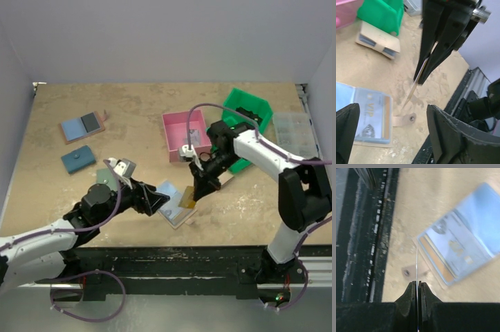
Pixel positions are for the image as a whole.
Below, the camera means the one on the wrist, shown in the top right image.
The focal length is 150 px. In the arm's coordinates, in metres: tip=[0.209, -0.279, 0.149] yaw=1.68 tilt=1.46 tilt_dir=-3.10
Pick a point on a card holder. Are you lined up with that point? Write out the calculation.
Card holder: pixel (338, 102)
Spot straight below the gripper: (351, 137)
Error right in the picture: about -0.036 m
Error up in the picture: about 0.049 m
Picture right, in the arm's axes = (cos(yaw), sin(yaw)) = (cos(1.68), sin(1.68)) = (-0.109, 0.994)
Picture up, in the arm's axes = (-sin(yaw), cos(yaw)) = (-0.994, -0.109)
Move = error right * picture right + error up * picture up = -0.036 * (-0.109, 0.994) + 0.049 * (-0.994, -0.109) = (-0.045, -0.041) m
Goal = tip + move = (0.209, -0.279) + (-0.045, -0.041) = (0.164, -0.320) m
Distance to move = sqrt((-0.045)^2 + (-0.041)^2) = 0.061 m
Lined up (within 0.02 m)? 0.061 >= 0.02, so no
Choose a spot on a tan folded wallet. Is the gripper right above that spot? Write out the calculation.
Tan folded wallet: pixel (378, 41)
Spot straight below the gripper: (351, 137)
Error right in the picture: about 0.011 m
Error up in the picture: about 0.209 m
Picture right, in the arm's axes = (cos(yaw), sin(yaw)) = (cos(1.68), sin(1.68)) = (-0.109, 0.994)
Picture up, in the arm's axes = (-sin(yaw), cos(yaw)) = (-0.994, -0.109)
Move = error right * picture right + error up * picture up = 0.011 * (-0.109, 0.994) + 0.209 * (-0.994, -0.109) = (-0.209, -0.012) m
Goal = tip + move = (0.209, -0.279) + (-0.209, -0.012) = (0.000, -0.291) m
Distance to move = sqrt((-0.209)^2 + (-0.012)^2) = 0.209 m
Lined up (within 0.02 m)? 0.209 >= 0.02, so no
